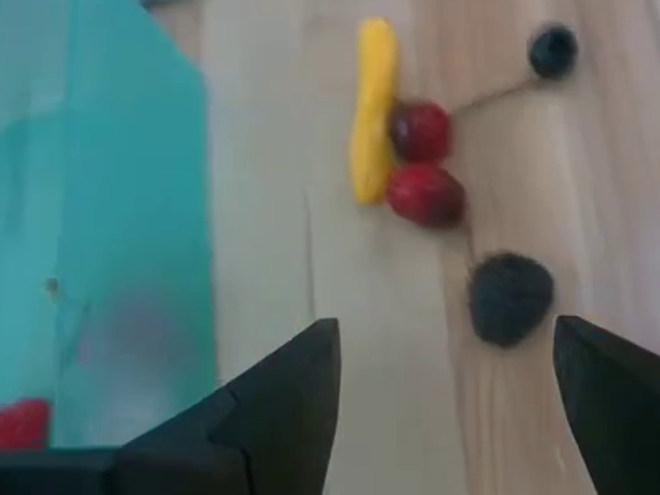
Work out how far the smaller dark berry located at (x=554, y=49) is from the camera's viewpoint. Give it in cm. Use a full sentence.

Relative to the camera, the smaller dark berry located at (x=554, y=49) sits at a depth of 15.3 cm.

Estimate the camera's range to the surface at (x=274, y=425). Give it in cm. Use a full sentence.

From the viewpoint of this photo, the surface at (x=274, y=425) is 6.5 cm away.

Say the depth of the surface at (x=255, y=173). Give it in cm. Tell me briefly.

The surface at (x=255, y=173) sits 20.0 cm from the camera.

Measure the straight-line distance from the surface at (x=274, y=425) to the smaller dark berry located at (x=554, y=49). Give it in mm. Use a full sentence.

The straight-line distance between the surface at (x=274, y=425) and the smaller dark berry located at (x=554, y=49) is 141 mm.

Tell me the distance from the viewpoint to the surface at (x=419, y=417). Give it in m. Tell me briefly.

The surface at (x=419, y=417) sits 0.158 m from the camera.

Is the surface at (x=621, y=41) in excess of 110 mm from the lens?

Yes

